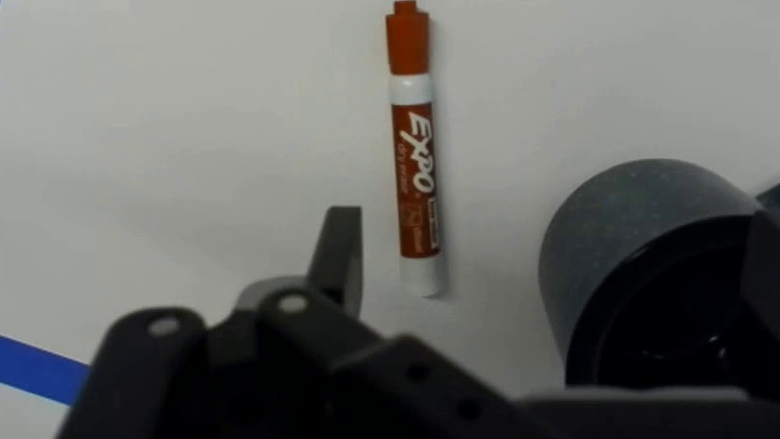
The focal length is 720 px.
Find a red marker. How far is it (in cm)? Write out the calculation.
Position in the image: (408, 20)
Opposite edges: (406, 1), (422, 295)
Apparent size = √((422 - 406)² + (295 - 1)²) = 294 px
Real size ≈ 12.4 cm
Distance from the camera = focal length × real size / apparent size = 720 × 12.4 / 294 = 30.4 cm
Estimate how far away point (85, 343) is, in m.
0.328
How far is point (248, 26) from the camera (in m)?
0.288
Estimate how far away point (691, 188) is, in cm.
24.0
